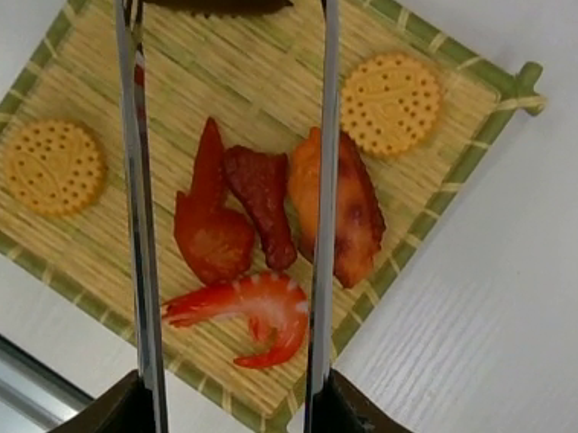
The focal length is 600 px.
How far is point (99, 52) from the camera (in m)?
0.297
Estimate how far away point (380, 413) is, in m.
0.113
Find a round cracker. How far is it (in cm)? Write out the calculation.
Pixel: (391, 93)
Endpoints: (391, 54), (391, 156)
Apparent size = 156 - 54 = 102 px
True size ≈ 4.7 cm
Distance = focal length · true size / apparent size = 600 · 4.7 / 102 = 27.6 cm
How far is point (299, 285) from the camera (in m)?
0.294
